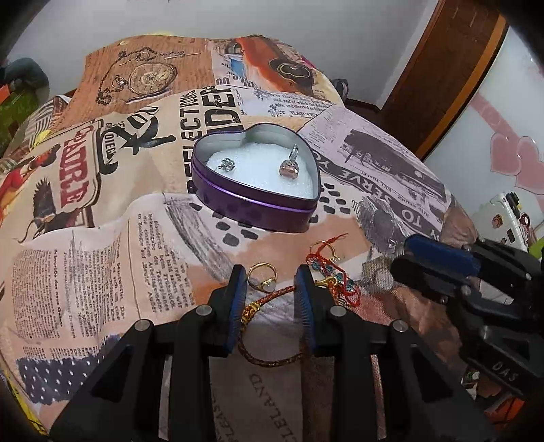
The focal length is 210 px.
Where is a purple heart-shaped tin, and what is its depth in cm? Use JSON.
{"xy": [238, 201], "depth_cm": 13.3}
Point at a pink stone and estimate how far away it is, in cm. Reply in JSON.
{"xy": [290, 167], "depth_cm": 15.7}
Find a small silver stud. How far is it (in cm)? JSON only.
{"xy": [228, 165], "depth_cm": 14.7}
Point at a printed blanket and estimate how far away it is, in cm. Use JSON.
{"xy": [102, 272], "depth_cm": 11.0}
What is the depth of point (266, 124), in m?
0.180
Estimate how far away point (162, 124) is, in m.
0.185
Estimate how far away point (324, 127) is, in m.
0.262
